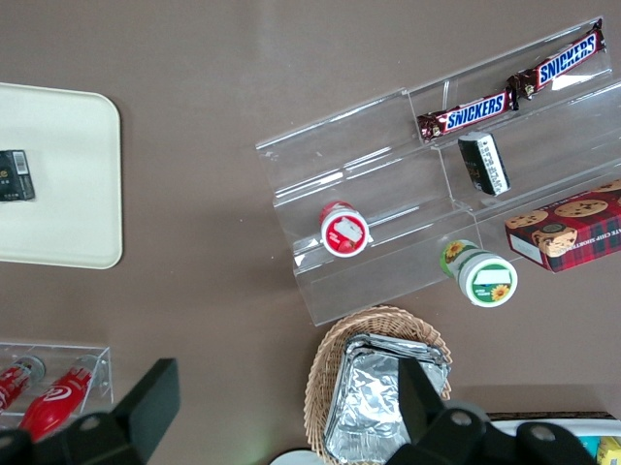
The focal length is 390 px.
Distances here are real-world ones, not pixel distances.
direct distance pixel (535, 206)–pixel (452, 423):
49.7 centimetres
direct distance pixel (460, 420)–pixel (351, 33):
53.5 centimetres
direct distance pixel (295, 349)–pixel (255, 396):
11.3 centimetres
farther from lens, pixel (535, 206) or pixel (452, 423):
Pixel (535, 206)
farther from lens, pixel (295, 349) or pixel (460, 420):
Pixel (295, 349)
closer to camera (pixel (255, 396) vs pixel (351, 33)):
Pixel (351, 33)
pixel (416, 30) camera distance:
53.2 centimetres
